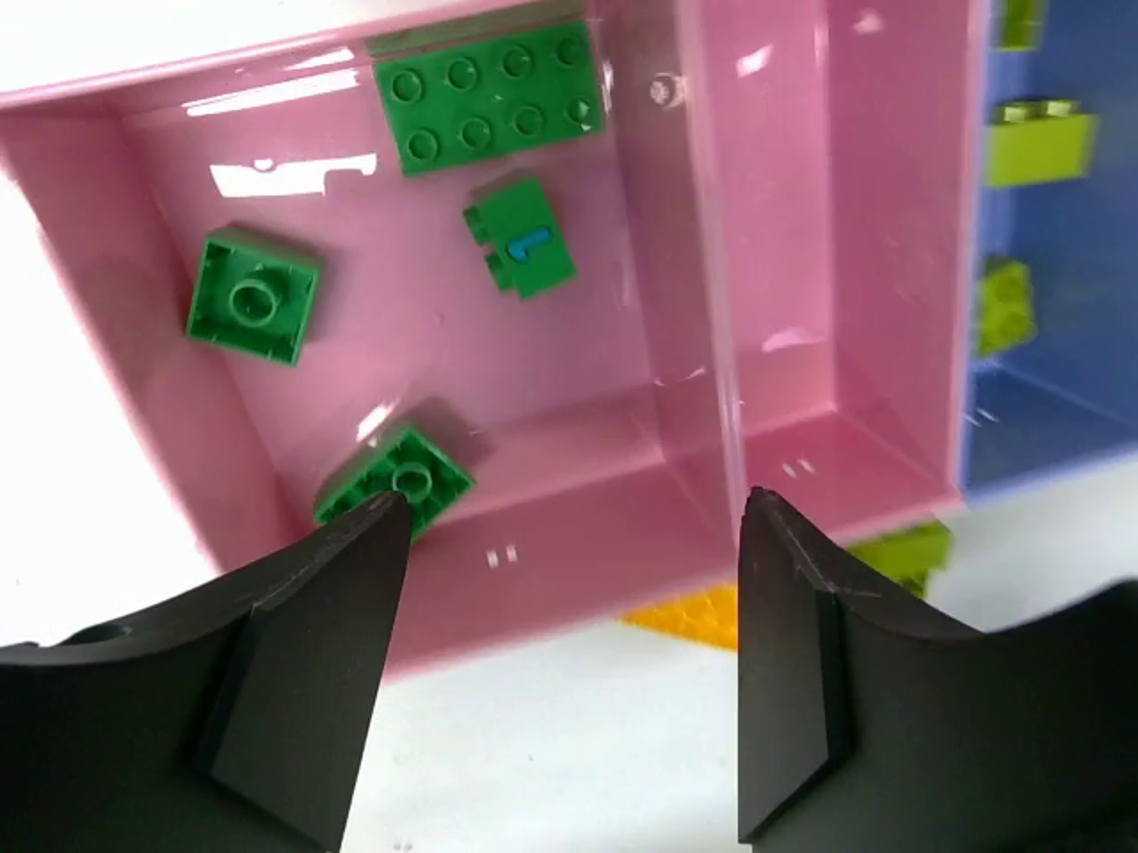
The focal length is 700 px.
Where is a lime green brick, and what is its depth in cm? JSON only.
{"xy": [1005, 306], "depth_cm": 25.7}
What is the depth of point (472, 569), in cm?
24.2
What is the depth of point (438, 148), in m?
0.207
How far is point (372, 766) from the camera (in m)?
0.318
